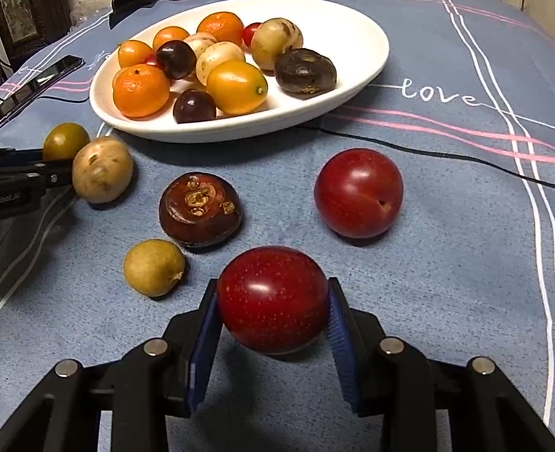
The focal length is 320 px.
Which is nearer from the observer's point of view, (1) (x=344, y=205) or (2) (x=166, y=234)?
(1) (x=344, y=205)

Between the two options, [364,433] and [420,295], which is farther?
[420,295]

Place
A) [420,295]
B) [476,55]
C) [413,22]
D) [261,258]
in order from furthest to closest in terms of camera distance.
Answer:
[413,22] > [476,55] > [420,295] > [261,258]

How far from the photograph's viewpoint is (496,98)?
197 millimetres

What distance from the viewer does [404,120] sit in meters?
0.192

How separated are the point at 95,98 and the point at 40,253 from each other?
120 mm

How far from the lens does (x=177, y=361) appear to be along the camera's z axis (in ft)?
0.240

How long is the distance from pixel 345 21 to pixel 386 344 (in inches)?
11.24

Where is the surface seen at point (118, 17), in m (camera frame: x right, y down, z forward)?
(-0.283, -0.364, 0.412)

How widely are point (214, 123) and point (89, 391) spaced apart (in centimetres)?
13.5

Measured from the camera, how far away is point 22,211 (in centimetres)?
12.0

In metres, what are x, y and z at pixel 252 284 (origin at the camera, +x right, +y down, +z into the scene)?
(-0.008, 0.018, 0.098)

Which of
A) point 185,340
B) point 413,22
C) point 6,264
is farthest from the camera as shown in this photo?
point 413,22

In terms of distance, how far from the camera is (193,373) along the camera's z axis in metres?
0.070

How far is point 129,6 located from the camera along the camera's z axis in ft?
1.420

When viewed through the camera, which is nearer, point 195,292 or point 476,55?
point 195,292

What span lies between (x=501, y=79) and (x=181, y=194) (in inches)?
11.36

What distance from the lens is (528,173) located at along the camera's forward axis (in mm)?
153

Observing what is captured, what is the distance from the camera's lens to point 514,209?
14.3 centimetres

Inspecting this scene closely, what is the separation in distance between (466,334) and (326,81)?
173 mm

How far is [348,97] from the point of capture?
180mm

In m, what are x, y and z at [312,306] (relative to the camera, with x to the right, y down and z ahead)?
(0.011, 0.026, 0.099)
